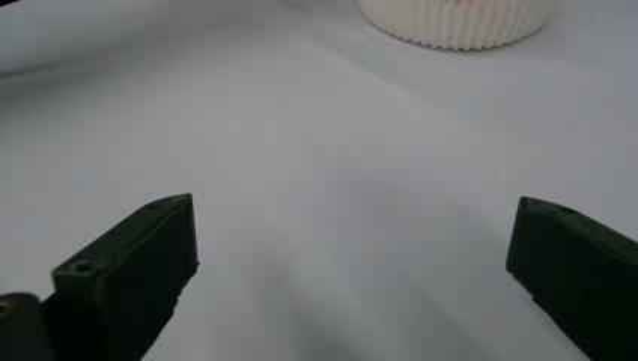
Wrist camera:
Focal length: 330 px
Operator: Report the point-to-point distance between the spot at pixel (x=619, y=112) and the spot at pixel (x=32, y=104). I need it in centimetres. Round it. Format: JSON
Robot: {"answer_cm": 39}
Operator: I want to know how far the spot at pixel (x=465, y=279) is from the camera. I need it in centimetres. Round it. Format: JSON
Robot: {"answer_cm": 13}
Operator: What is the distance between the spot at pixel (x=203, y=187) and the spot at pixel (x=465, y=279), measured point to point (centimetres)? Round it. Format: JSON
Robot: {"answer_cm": 13}
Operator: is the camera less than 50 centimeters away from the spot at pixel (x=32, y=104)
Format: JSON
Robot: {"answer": true}
